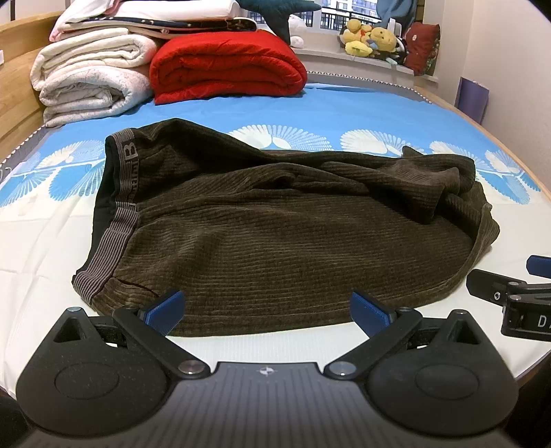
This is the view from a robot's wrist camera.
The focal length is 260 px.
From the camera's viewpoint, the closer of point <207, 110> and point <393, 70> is point <207, 110>.
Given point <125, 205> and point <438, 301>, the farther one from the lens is point <125, 205>.
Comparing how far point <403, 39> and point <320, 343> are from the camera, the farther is point <403, 39>.
